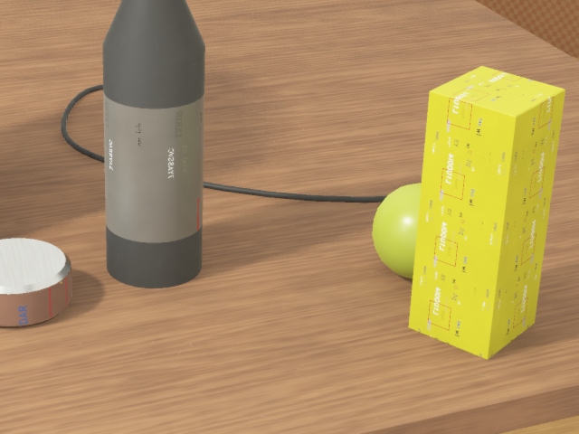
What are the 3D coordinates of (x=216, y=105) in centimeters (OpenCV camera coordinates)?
(-7.4, -11.4, 146.1)

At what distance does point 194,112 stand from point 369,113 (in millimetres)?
423

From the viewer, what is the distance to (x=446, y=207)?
1013 mm

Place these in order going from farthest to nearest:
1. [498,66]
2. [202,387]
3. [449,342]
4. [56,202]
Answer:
[498,66]
[56,202]
[449,342]
[202,387]

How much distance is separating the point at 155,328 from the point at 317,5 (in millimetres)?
805

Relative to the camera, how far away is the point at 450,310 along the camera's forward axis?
1.04 m

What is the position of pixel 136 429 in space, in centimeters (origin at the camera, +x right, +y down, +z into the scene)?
(-10.1, 14.0, 94.0)

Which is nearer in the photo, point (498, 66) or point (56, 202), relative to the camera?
point (56, 202)

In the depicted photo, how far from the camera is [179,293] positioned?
1106 millimetres

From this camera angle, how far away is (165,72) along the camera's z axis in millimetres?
1035

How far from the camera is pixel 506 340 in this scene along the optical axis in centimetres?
105.2

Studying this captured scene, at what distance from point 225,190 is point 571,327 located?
347mm

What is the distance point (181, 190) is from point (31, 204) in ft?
0.68

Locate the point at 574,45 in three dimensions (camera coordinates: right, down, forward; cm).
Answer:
(89.2, -53.8, 449.0)

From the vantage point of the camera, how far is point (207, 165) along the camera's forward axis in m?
1.33

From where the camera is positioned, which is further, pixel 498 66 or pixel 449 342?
pixel 498 66

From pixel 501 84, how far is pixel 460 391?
0.22 meters

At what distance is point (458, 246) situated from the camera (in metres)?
1.02

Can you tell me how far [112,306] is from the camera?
3.558ft

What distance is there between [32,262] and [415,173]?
41.1 centimetres

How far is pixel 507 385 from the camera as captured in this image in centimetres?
100.6

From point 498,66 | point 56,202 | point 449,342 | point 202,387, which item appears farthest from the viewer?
point 498,66

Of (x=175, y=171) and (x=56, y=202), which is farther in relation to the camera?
(x=56, y=202)
